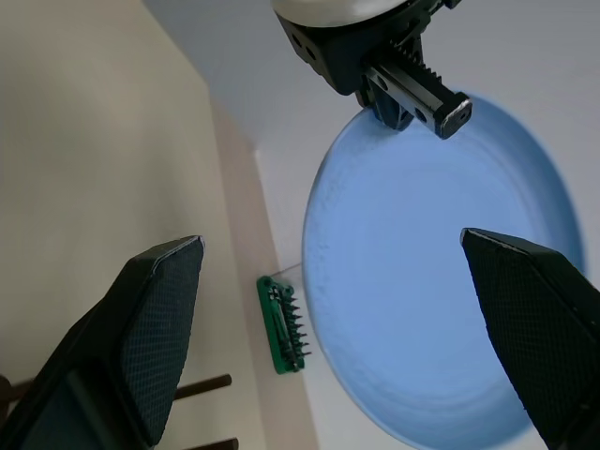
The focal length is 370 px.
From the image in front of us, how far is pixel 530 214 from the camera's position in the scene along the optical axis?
232mm

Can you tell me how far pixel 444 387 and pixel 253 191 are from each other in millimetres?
599

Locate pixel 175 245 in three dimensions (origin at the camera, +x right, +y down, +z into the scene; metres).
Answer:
(-0.028, 0.005, 0.087)

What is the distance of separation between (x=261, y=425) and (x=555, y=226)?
1.245 ft

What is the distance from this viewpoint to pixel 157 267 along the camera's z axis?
2.85 inches

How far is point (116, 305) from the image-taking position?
0.065 m

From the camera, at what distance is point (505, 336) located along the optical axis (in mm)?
82

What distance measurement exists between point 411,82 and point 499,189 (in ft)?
0.410

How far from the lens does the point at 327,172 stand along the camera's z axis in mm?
194

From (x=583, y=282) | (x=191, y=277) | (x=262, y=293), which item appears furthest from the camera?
(x=262, y=293)

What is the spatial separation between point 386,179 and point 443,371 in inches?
4.28

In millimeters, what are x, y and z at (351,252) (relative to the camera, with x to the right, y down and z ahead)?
(30, 15, 199)

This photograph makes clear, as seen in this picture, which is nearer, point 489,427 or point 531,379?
point 531,379

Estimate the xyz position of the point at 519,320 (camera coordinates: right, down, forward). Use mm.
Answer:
(47, 20, 77)

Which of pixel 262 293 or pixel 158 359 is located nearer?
pixel 158 359

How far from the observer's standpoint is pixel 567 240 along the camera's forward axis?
8.94 inches

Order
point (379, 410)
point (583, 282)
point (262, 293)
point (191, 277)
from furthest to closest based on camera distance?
1. point (262, 293)
2. point (379, 410)
3. point (191, 277)
4. point (583, 282)

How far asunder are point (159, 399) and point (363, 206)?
15.6 centimetres

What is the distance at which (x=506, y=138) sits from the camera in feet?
0.747

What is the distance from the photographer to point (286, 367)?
22.63 inches

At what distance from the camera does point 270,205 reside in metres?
0.783

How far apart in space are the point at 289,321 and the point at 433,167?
1.514 ft
